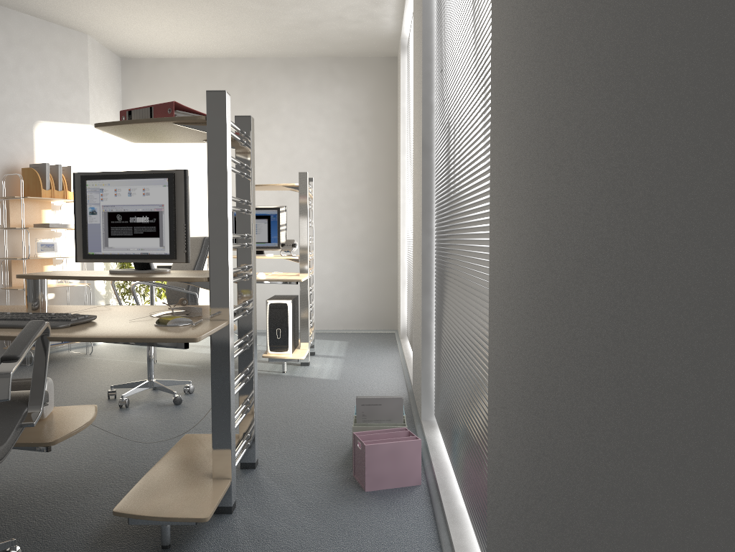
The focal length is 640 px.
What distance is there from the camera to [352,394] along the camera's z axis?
13.9ft

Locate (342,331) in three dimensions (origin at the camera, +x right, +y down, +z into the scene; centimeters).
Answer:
(-27, 61, 701)

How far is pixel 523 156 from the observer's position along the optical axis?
3.50 ft

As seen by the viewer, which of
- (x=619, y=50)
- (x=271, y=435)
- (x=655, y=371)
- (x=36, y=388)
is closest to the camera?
(x=655, y=371)

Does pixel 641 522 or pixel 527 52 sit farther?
pixel 527 52

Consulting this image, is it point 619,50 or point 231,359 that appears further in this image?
point 231,359

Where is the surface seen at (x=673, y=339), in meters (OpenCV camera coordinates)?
(0.26, 0.05, 0.53)

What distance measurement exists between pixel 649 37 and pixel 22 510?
2665 mm

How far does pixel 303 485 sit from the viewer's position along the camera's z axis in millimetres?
2665

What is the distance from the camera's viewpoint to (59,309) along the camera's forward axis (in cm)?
272

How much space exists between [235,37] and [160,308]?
4.26 m

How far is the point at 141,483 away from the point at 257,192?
4941 mm

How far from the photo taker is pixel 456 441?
8.19 feet

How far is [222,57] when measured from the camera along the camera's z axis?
6887mm

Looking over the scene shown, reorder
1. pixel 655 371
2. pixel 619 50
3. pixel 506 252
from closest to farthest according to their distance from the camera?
1. pixel 655 371
2. pixel 619 50
3. pixel 506 252

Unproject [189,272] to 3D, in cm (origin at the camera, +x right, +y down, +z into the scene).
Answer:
(-76, -2, 271)

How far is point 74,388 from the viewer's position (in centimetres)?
442

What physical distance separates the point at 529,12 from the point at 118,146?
657cm

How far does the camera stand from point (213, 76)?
22.6ft

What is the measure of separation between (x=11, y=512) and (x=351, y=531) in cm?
130

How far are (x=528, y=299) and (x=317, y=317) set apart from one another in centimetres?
607

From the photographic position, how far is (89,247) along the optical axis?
8.70ft

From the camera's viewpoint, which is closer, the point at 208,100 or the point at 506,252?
the point at 506,252
